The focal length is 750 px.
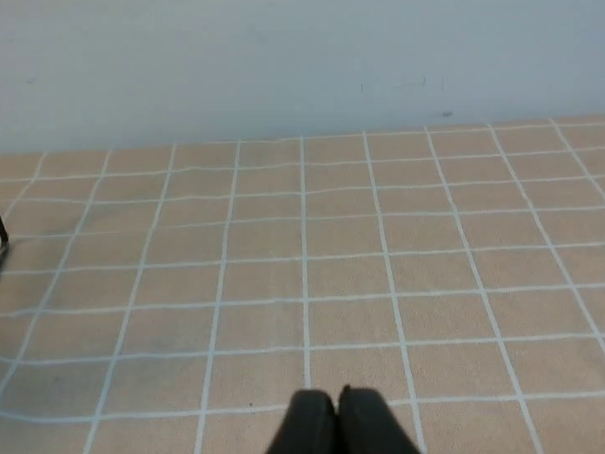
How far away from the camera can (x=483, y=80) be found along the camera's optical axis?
0.61 meters

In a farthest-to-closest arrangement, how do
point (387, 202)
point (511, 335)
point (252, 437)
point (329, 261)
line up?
point (387, 202) → point (329, 261) → point (511, 335) → point (252, 437)

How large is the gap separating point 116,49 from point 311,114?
0.525ft

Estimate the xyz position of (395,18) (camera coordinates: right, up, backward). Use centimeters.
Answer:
(7.1, 15.8, -57.8)

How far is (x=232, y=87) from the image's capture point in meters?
0.60

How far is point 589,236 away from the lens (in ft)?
1.49

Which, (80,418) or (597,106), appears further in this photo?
(597,106)

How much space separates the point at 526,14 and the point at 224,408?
0.40 m

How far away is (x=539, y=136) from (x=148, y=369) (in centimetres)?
35.7

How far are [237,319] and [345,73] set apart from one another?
268 mm

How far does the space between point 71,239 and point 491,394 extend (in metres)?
0.29

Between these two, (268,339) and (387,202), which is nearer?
(268,339)

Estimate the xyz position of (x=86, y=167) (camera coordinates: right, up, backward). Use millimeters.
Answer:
(-165, 46, -580)

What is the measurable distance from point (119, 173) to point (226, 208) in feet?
0.35

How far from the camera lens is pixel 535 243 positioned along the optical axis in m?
0.45

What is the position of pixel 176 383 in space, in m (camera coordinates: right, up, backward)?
(-0.062, -0.077, -0.368)

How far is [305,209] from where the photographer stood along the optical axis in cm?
50.4

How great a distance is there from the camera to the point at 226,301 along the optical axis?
16.65 inches

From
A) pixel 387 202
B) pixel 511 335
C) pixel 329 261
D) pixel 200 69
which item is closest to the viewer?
pixel 511 335

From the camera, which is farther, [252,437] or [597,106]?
[597,106]

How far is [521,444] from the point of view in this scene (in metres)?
0.32

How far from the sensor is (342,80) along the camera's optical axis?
1.985ft

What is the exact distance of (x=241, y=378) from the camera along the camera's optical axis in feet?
1.21
